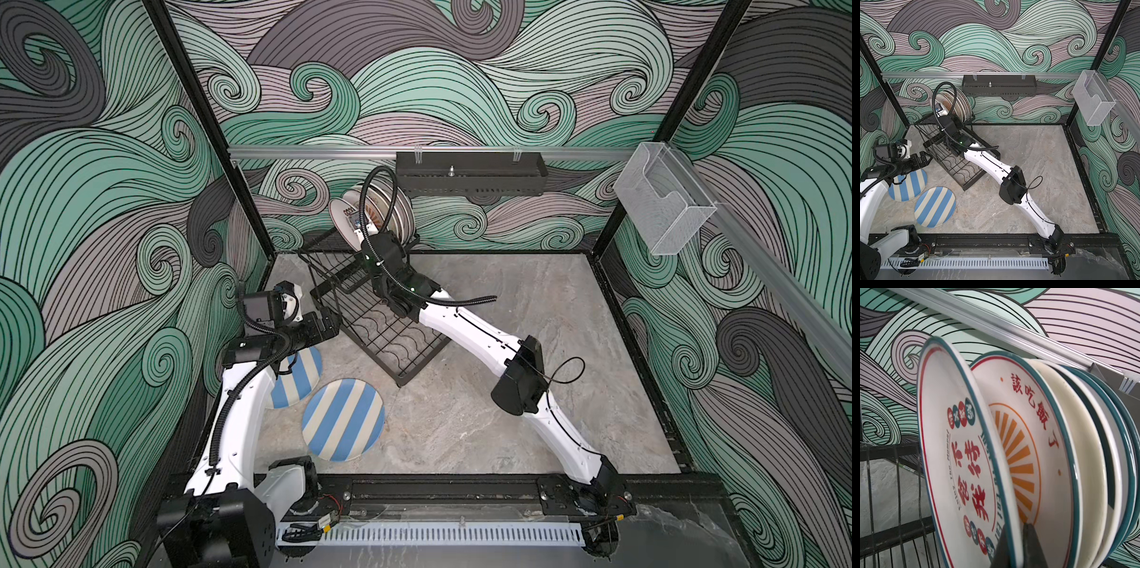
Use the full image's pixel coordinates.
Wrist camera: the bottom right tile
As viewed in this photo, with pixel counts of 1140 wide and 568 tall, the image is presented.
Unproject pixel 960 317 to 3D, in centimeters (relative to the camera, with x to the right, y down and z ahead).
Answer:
(-6.7, -17.7, 32.7)

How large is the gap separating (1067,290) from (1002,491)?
321 mm

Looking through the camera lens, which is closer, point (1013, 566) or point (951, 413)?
point (1013, 566)

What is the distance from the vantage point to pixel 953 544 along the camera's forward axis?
0.620 ft

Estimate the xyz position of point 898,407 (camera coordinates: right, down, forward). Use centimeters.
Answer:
(-25.0, -4.8, 48.5)

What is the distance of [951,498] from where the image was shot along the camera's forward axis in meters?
0.201

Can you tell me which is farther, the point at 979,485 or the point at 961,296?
the point at 961,296

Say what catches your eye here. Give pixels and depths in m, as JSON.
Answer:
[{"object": "sunburst plate", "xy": [1032, 435], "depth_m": 0.117}]

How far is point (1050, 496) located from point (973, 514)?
0.273 ft

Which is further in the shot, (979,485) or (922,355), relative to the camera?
(922,355)

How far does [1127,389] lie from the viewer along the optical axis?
10.81 inches

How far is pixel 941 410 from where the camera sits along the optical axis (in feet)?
0.593

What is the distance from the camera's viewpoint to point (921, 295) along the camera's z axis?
1.093ft

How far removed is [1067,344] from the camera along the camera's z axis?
0.311 meters

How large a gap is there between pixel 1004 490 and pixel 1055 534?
2.12 inches

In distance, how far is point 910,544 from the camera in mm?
85

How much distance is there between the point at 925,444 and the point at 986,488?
0.098 meters

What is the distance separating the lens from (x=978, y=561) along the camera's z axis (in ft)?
0.527
